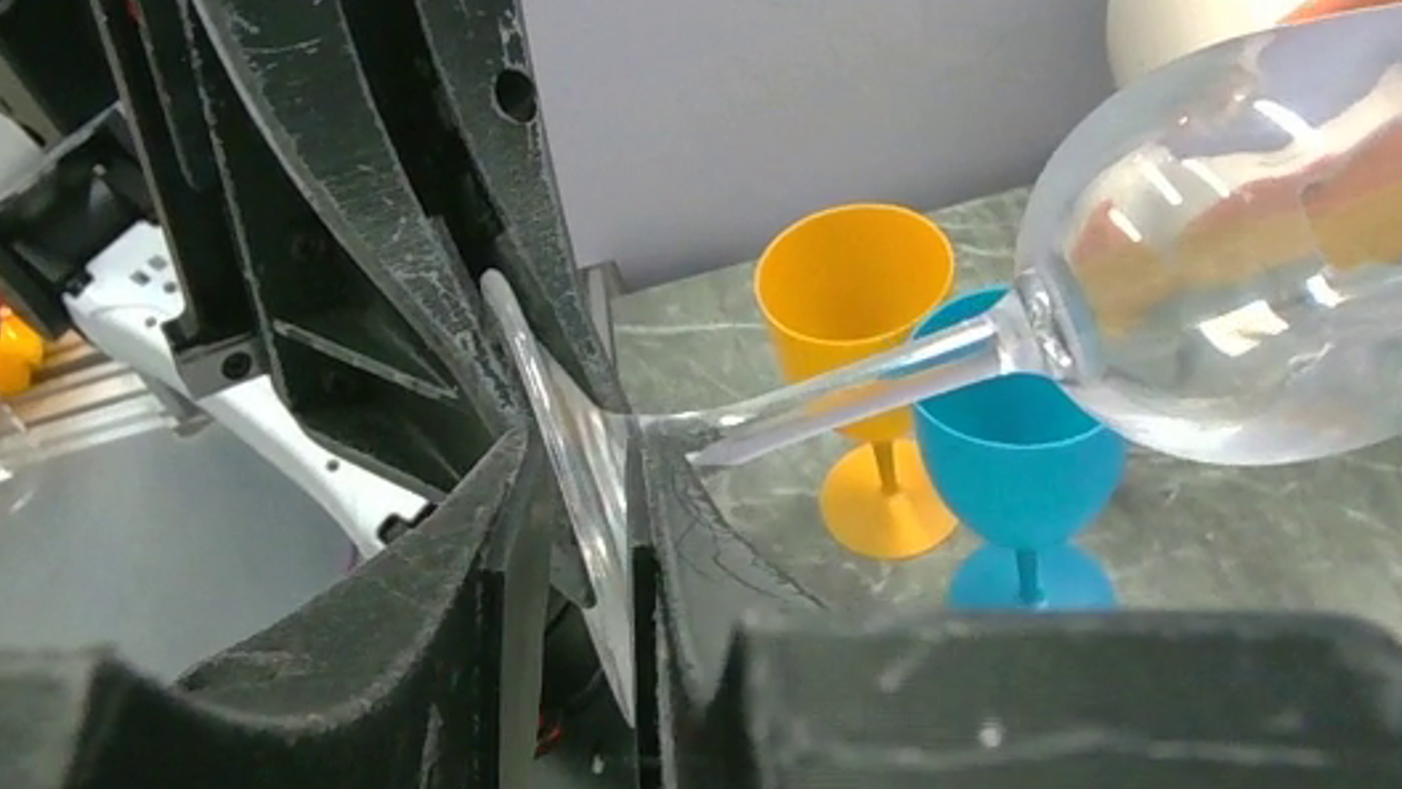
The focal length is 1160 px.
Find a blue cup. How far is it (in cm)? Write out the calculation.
Location: (1023, 460)
Edge pixels: (938, 491), (1113, 491)
Size in the image = 1113 - 938 = 175 px
Real size ~ 6.5 cm
Depth = focal length * real size / size in the image = 1160 * 6.5 / 175 = 43.1 cm
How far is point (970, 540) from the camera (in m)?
0.57
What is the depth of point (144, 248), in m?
0.52
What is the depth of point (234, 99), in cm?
18.9
